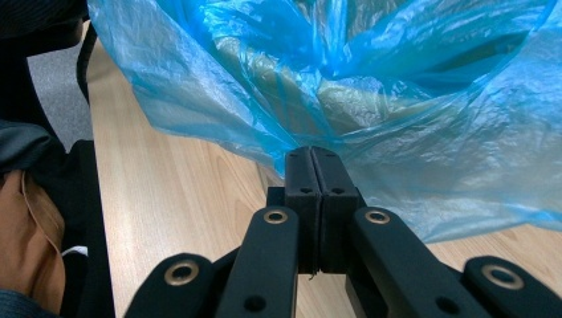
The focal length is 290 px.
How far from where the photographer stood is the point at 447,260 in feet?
0.848

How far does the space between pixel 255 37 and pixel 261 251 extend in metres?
0.131

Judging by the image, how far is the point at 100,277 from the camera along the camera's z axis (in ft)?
0.894

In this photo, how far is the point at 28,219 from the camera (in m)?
0.287

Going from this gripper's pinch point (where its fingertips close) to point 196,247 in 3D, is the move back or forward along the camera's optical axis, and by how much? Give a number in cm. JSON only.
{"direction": "forward", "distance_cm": 15.3}

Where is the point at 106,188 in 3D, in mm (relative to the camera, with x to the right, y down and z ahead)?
(-183, 32, 301)

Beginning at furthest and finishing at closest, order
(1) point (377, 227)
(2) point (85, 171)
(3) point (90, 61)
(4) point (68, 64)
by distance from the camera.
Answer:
1. (4) point (68, 64)
2. (3) point (90, 61)
3. (2) point (85, 171)
4. (1) point (377, 227)

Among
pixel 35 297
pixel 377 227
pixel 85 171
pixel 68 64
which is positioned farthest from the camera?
pixel 68 64

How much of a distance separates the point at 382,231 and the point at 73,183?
0.377 meters

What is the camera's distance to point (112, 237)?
270mm

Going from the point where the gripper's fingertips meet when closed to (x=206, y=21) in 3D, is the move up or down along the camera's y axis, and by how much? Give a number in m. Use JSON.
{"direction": "up", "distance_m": 0.079}

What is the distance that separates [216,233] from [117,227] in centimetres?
9.7

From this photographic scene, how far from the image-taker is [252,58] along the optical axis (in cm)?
15.1

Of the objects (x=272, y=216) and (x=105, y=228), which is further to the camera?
(x=105, y=228)

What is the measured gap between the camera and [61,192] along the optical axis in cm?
32.7

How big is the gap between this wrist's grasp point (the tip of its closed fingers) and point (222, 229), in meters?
0.185

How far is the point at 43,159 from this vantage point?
0.342 metres

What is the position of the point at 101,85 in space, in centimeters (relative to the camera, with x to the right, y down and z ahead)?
(-24.7, -10.1, 39.4)

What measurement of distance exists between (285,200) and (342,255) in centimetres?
2.2

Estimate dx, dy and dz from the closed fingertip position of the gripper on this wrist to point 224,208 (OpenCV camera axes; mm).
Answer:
(-65, 43, 175)

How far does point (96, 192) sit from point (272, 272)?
1.075 feet

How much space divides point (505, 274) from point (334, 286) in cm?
21.0

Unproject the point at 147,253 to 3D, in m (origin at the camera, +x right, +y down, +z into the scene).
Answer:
(-0.121, 0.087, 0.262)

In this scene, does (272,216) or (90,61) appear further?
(90,61)

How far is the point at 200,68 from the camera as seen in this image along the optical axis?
0.144 m

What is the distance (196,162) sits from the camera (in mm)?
320

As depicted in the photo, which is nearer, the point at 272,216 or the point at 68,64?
the point at 272,216
